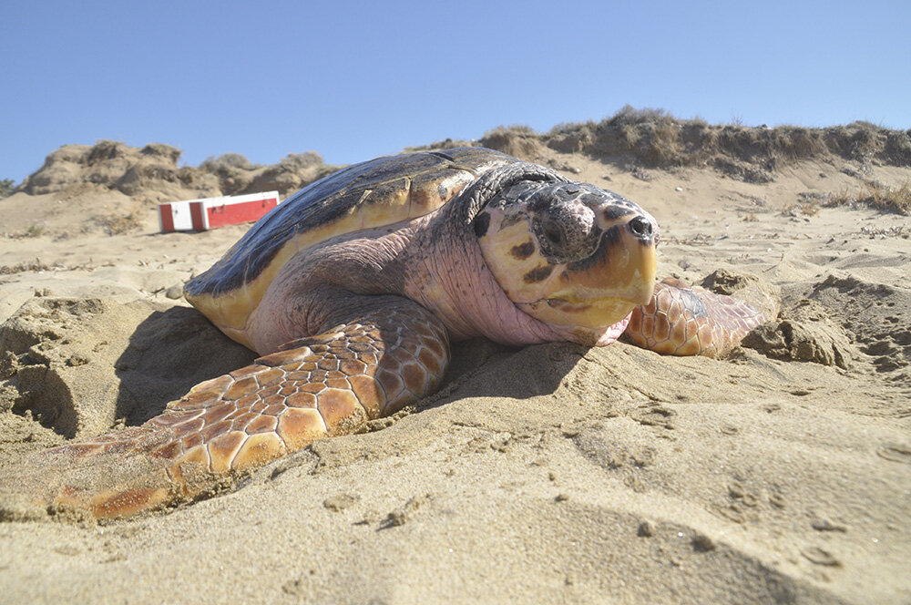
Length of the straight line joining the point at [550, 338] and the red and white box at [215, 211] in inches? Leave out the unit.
124.8
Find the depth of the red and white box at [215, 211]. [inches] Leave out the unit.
138.6
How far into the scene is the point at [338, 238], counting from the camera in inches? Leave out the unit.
39.6
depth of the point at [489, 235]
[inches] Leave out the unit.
34.3
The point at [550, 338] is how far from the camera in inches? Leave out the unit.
33.9
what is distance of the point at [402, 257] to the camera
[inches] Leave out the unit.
38.8
